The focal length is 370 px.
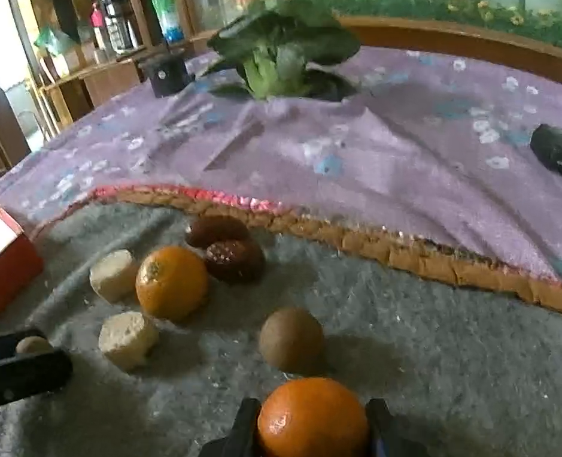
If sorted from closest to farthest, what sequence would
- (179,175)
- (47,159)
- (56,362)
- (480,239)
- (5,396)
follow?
(5,396)
(56,362)
(480,239)
(179,175)
(47,159)

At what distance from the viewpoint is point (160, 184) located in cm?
26.5

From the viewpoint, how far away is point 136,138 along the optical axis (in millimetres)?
394

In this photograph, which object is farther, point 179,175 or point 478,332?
point 179,175

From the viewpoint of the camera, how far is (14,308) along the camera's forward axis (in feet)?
0.645

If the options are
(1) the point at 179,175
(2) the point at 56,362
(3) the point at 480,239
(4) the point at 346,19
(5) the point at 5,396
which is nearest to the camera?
(5) the point at 5,396

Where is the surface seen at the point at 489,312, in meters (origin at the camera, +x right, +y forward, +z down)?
(0.087, 0.134, 0.031)

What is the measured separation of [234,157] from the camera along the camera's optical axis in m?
0.284

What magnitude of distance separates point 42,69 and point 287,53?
2076mm

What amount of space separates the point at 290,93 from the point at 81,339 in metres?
0.295

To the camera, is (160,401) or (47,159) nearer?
(160,401)

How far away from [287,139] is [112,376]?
0.716 feet

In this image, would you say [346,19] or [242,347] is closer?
[242,347]

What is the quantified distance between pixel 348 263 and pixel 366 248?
0.011 m

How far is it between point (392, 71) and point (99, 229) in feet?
1.306

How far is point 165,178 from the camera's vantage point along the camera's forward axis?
28.4 cm

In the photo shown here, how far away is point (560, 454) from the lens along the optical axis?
83 mm

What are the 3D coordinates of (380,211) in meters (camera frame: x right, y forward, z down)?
(0.052, 0.192, -0.010)

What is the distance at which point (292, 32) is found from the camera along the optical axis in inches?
12.86

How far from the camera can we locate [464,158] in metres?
0.249

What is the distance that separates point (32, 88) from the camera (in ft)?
5.750

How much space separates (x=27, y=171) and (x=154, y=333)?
0.442 metres

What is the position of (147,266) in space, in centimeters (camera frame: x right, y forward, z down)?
(-6.0, 15.8, 1.5)
